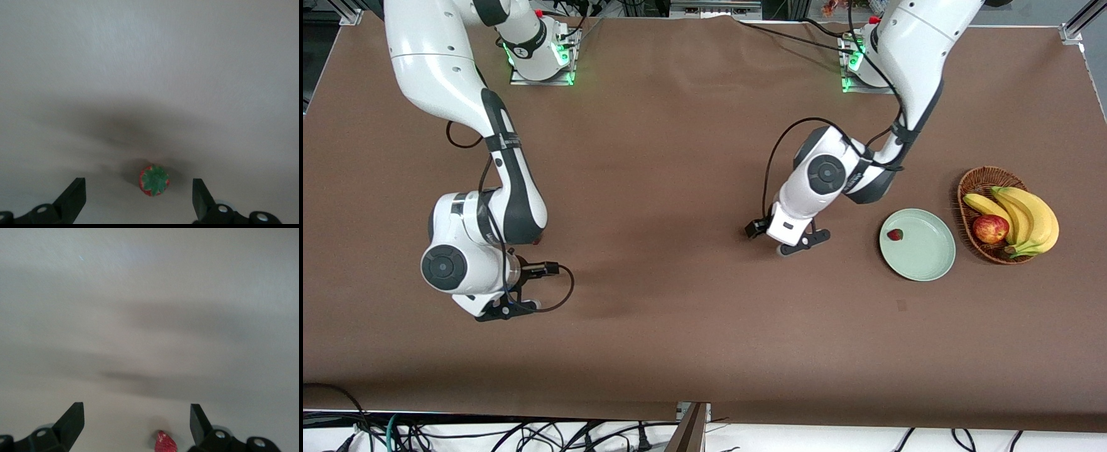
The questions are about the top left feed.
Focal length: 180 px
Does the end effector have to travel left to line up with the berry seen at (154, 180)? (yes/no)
No.

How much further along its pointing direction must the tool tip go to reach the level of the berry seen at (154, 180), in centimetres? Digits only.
2.2

